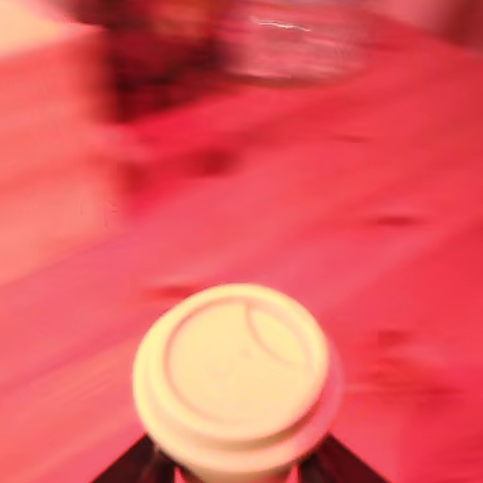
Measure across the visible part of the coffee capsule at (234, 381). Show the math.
Actual span ≈ 3.5 cm
Opposite edges: (177, 304), (295, 462)
Span in the image = √((295 − 177)² + (462 − 304)²) = 197 px
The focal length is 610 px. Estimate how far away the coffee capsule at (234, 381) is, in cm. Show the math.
Depth = focal length × actual span ÷ span in the image = 610 × 3.5 ÷ 197 = 10.8 cm
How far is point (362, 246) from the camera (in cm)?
40.1
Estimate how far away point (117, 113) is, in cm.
51.5
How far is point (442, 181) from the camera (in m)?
0.45
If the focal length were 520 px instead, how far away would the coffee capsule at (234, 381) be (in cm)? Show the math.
Depth = focal length × actual span ÷ span in the image = 520 × 3.5 ÷ 197 = 9.2 cm
